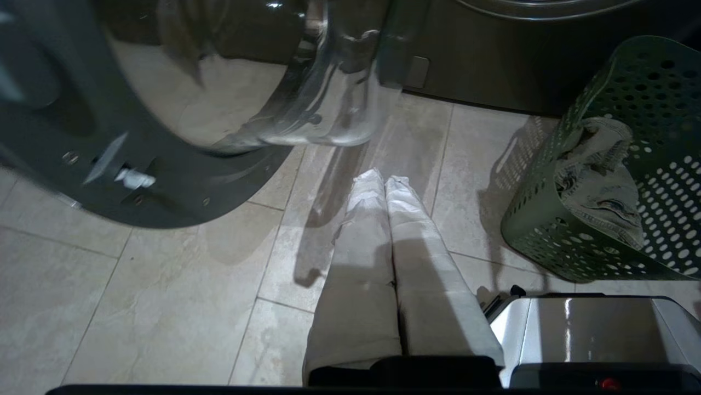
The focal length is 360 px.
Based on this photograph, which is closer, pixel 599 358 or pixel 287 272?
pixel 599 358

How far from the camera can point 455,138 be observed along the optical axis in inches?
35.80

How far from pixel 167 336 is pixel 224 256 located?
0.217m

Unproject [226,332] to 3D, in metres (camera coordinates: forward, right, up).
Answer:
(0.805, -0.280, -0.299)

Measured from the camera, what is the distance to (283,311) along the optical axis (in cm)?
81.0

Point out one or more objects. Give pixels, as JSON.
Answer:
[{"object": "green laundry basket", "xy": [575, 242]}, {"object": "pale grey-beige laundry", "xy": [599, 187]}]

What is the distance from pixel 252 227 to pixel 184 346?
0.999 feet

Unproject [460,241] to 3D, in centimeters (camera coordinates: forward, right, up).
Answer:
(82.1, 25.4, -9.3)

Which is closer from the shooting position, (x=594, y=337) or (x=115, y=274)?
(x=594, y=337)

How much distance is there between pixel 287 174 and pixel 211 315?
376 mm

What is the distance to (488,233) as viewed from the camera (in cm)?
82.5

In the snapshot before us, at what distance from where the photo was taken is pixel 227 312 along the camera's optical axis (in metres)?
0.817

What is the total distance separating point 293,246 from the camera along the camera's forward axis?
2.773 feet

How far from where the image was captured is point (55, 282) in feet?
2.850

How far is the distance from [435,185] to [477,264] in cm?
20.9

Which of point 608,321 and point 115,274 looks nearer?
point 608,321

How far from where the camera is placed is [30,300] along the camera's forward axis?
860 mm

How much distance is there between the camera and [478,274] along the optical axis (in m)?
0.790
